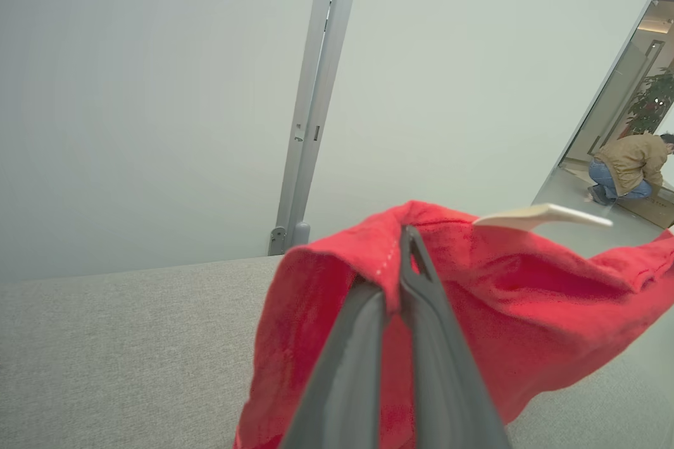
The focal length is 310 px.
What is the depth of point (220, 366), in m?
0.295
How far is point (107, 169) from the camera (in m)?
0.429
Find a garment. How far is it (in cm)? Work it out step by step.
Pixel: (631, 155)
Opposite edges: (610, 169), (668, 154)
Size in pixels = √((668 - 610)² + (169 - 154)²) = 60 px
Physical size ≈ 49.0 cm
Distance from the camera = focal length · physical size / size in pixels = 310 · 49.0 / 60 = 253.2 cm
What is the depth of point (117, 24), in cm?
35.3
